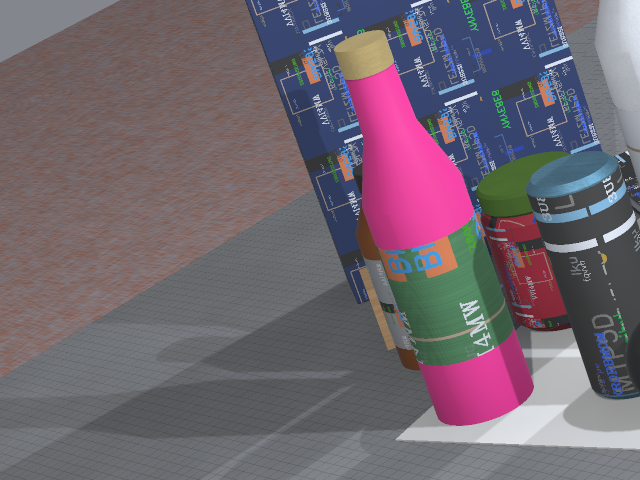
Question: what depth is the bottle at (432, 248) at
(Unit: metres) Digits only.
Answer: 1.3

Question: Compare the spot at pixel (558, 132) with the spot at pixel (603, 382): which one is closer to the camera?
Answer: spot at pixel (603, 382)

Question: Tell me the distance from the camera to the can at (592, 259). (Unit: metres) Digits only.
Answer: 1.3

